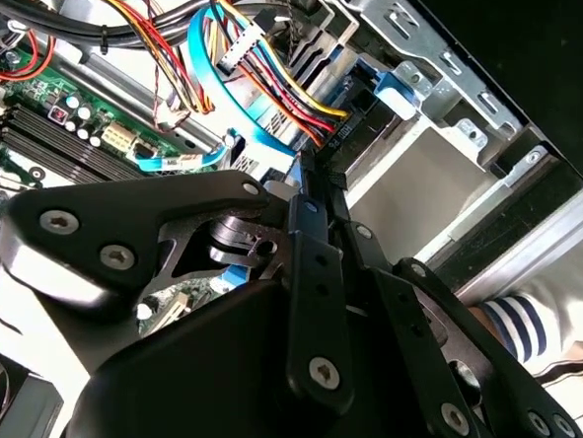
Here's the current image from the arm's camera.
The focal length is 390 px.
How far does the spot at pixel (0, 272) sit from the spot at pixel (480, 199), in mm? Tell me briefly.

Roughly 164 millimetres.

What is the depth separation between the spot at pixel (173, 363) and the spot at pixel (489, 397), the farther of the two, in mm? Tell me briefly.

Looks like 32 millimetres.

Relative to the camera, is the spot at pixel (81, 361) nearer than the spot at pixel (427, 282)?

yes

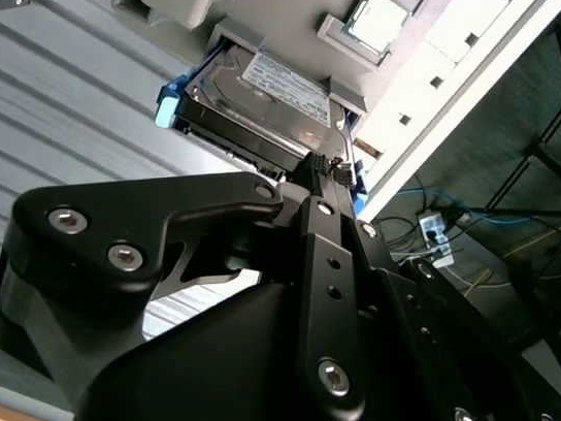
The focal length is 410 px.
How far does the spot at pixel (548, 317) sit from the spot at pixel (224, 0), in mm? Tell me briefly.

Roughly 1330 millimetres.

What is the depth separation between the spot at pixel (190, 231) and the spot at pixel (409, 196), the farther of the two, in mm? Tell me briefly.

Looks like 1220 millimetres.

Relative to the camera, is the spot at pixel (548, 317) nearer than the spot at pixel (110, 18)?

no

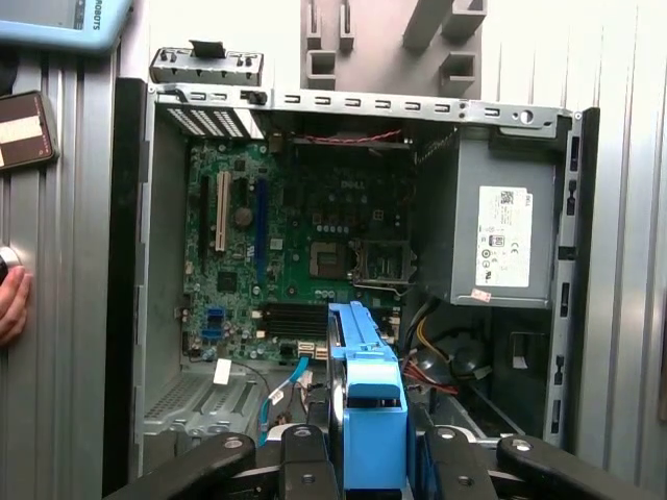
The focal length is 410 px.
How far does the spot at pixel (270, 274) sit from the spot at pixel (217, 322), in mm? Tell me briefly.

Roughly 79 millimetres.

What is the depth separation between the spot at pixel (192, 111) and the spot at pixel (280, 273), the farther of the two, in mm? Tell me briefly.

Looks like 98 millimetres.

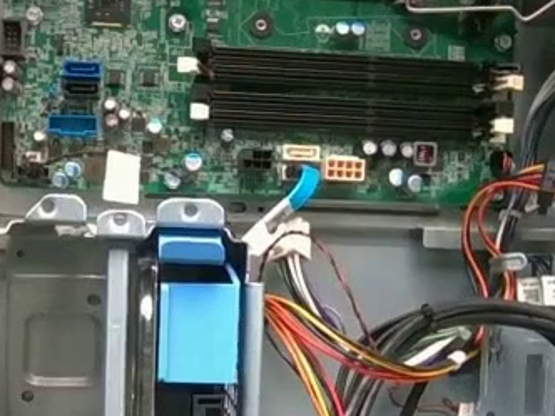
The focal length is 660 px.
How far does the spot at pixel (116, 2) sit from the spot at pixel (300, 30), in mm? Tell me briefly.

Roughly 88 millimetres.

What is the depth separation between the spot at pixel (117, 373) and the spot at pixel (545, 373), the farther of the two, in mm? Tell me briefly.

Looks like 131 millimetres.

